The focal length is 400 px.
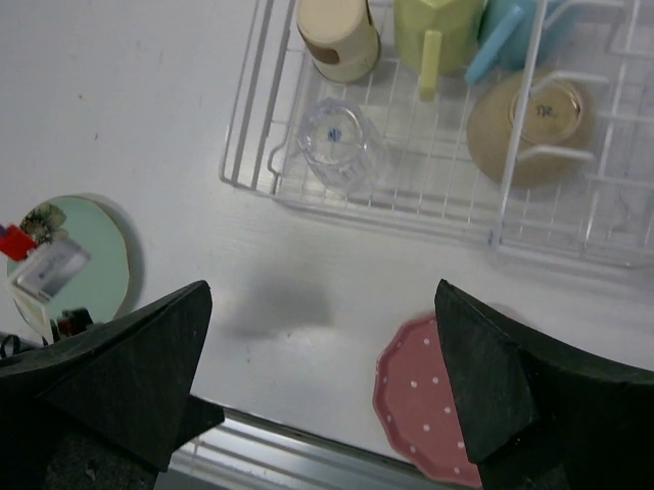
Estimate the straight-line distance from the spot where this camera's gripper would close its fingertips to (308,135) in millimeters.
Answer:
243

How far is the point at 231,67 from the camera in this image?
518 millimetres

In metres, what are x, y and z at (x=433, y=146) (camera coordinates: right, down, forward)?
(0.114, -0.111, 0.464)

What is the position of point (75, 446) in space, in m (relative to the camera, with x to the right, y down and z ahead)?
(-0.049, 0.038, 0.075)

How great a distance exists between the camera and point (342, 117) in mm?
354

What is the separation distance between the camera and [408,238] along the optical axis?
0.469 metres

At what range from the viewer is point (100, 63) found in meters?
0.558

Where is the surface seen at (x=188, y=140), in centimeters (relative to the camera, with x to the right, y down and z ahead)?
(-19.4, -13.5, 52.9)

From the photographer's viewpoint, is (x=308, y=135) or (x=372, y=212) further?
(x=372, y=212)

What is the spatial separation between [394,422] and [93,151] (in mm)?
538

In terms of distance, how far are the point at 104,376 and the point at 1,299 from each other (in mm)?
672

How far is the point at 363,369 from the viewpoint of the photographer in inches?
18.84

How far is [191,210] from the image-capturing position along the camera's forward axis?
1.730 feet

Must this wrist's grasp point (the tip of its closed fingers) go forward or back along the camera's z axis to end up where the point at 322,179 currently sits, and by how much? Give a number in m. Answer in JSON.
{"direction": "forward", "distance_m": 0.243}

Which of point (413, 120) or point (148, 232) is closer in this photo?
point (413, 120)

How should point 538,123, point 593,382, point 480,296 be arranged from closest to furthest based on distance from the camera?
point 593,382 < point 538,123 < point 480,296

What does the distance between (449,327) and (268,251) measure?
393mm

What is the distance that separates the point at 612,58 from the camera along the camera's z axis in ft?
1.391

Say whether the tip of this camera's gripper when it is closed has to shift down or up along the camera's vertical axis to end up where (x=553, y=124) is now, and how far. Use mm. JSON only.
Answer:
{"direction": "up", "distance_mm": 120}

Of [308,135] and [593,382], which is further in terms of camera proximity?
[308,135]

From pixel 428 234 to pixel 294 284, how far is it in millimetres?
173

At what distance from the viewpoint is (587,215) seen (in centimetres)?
42.8

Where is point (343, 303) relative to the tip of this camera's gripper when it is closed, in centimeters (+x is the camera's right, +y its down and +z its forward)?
(1.6, 5.5, 33.5)

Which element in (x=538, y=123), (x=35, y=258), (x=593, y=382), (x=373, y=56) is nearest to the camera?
(x=593, y=382)

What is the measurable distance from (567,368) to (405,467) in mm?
463

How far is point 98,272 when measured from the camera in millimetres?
549

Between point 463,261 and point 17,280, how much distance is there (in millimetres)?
402
